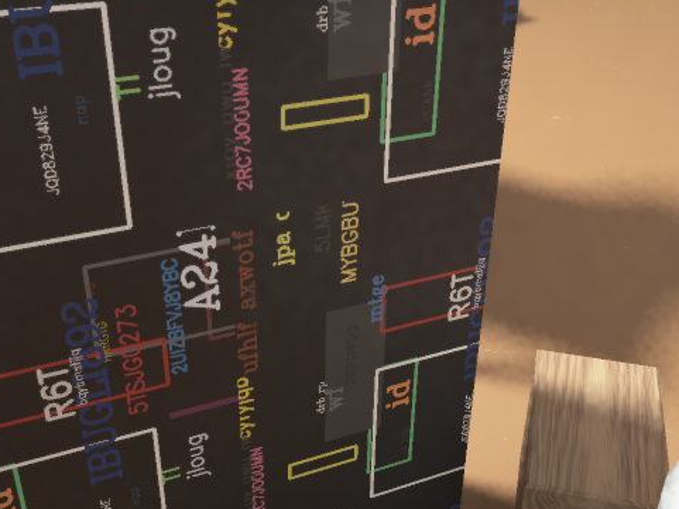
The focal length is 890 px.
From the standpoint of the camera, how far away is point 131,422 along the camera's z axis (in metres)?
0.282

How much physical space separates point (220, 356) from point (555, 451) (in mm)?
143

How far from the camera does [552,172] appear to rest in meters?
0.708

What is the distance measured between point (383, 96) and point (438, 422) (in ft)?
0.454

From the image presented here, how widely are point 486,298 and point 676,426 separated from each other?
0.465 ft

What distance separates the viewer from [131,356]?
0.884 ft

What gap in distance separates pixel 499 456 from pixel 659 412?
96 mm

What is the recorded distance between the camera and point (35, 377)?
26.0 centimetres

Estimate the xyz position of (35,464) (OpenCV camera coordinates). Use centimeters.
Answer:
(-9.2, 6.4, 27.5)

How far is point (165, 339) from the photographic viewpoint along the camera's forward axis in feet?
0.890

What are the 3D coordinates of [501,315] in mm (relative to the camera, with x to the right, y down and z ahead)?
(98, 37, 540)

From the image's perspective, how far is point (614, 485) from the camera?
13.01 inches

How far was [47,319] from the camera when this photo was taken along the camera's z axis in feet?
0.828

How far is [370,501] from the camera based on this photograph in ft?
1.137

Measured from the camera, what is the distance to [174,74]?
23.1cm

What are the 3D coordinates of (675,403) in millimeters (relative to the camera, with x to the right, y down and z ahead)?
(179, 80, 472)
